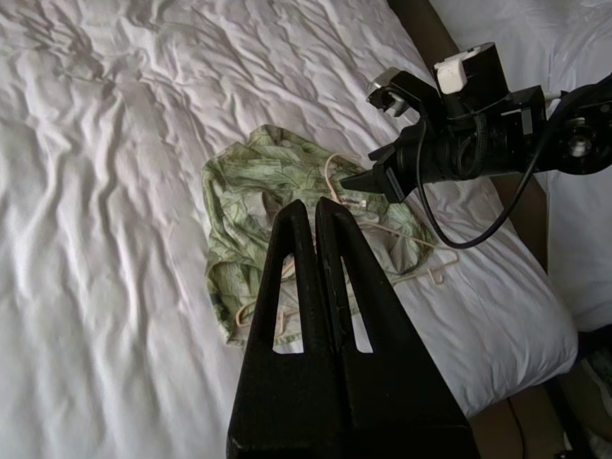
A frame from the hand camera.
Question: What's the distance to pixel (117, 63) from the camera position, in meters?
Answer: 0.733 m.

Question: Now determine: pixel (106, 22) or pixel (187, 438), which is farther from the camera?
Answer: Pixel (106, 22).

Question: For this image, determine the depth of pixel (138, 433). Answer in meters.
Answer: 0.511 m.

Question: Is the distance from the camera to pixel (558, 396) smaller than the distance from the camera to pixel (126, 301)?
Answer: No.

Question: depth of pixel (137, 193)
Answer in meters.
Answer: 0.647 m.

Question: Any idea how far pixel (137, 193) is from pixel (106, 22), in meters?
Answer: 0.337 m.

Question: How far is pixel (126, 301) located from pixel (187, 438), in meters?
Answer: 0.185 m.

